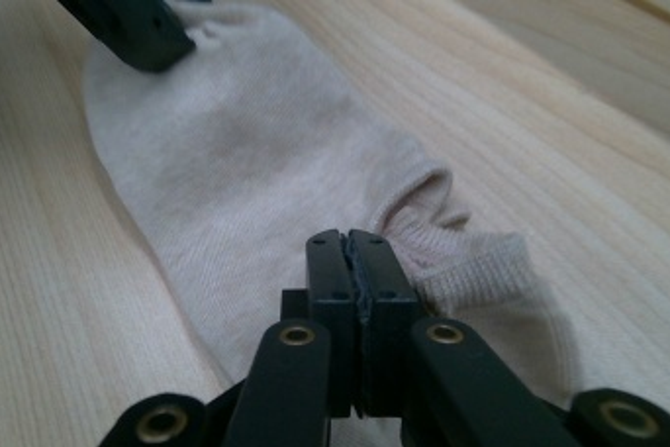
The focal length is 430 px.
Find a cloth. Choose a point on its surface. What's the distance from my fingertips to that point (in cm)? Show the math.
Where the fingertips would meet: at (340, 259), depth ≈ 11.2 cm
Cloth: at (253, 159), depth ≈ 13.0 cm
Ahead = object depth - fingertip depth = 13.0 - 11.2 = 1.8 cm
Right of the fingertips ≈ -2.5 cm
Down from the fingertips ≈ -2.9 cm
Straight-line distance = sqrt(ahead^2 + right^2 + down^2) = sqrt(1.8^2 + (-2.5)^2 + (-2.9)^2) = 4.2 cm
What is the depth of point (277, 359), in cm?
6.1
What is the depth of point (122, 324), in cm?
13.0
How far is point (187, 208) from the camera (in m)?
0.129
